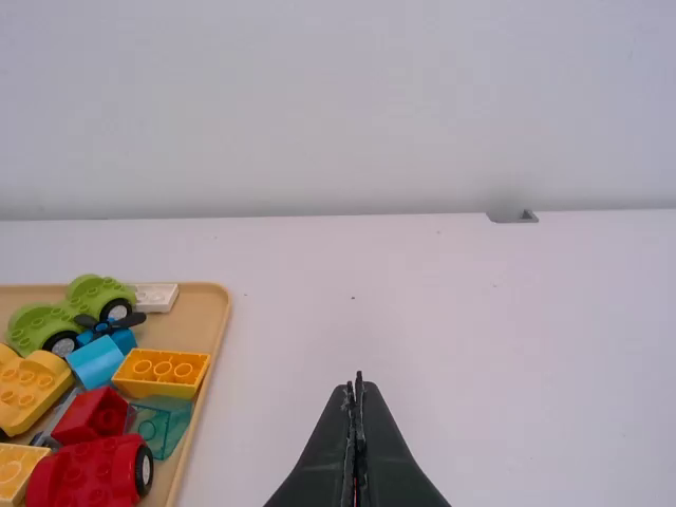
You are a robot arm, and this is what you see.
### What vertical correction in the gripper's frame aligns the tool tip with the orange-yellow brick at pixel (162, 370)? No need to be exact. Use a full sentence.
In the gripper's own frame, the vertical correction needed to align with the orange-yellow brick at pixel (162, 370) is 0.14 metres down.

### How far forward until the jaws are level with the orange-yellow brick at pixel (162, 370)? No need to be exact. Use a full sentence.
The forward offset of the orange-yellow brick at pixel (162, 370) from the gripper's fingertips along the tool axis is 0.17 metres.

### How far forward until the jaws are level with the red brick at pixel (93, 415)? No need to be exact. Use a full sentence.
The forward offset of the red brick at pixel (93, 415) from the gripper's fingertips along the tool axis is 0.12 metres.

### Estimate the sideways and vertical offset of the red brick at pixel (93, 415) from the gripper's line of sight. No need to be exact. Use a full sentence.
Getting the TCP in line with the red brick at pixel (93, 415) takes 0.17 metres to the left and 0.14 metres down.

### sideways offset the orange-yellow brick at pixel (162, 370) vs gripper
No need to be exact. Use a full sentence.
Relative to the jaws, the side-to-side position of the orange-yellow brick at pixel (162, 370) is 0.14 metres to the left.

